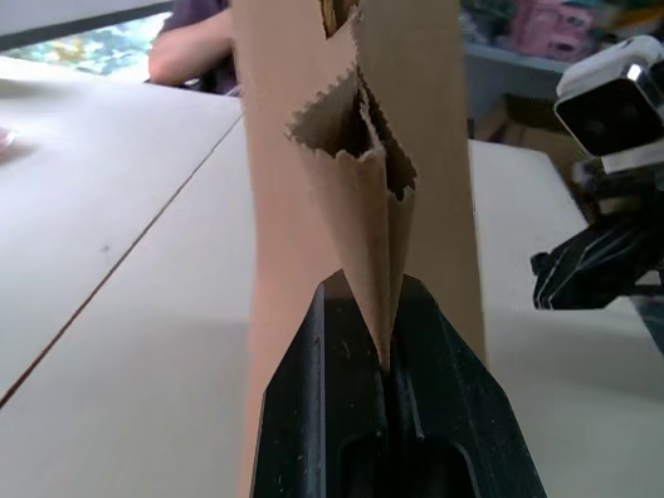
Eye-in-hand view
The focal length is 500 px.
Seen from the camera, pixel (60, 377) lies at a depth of 25.8 cm.
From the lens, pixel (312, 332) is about 6.6 cm away.
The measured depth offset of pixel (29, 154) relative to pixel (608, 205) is 22.3 cm.
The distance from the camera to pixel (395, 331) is 6.7 cm.
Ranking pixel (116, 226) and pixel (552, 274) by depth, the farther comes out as pixel (116, 226).
